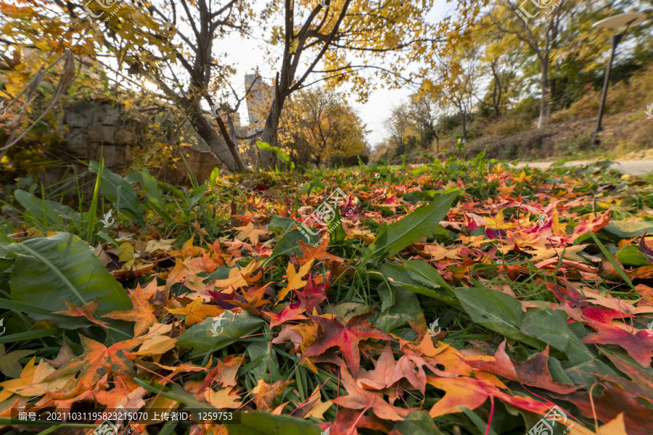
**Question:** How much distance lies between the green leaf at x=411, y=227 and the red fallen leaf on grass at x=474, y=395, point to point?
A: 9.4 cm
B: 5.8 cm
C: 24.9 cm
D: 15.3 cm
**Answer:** D

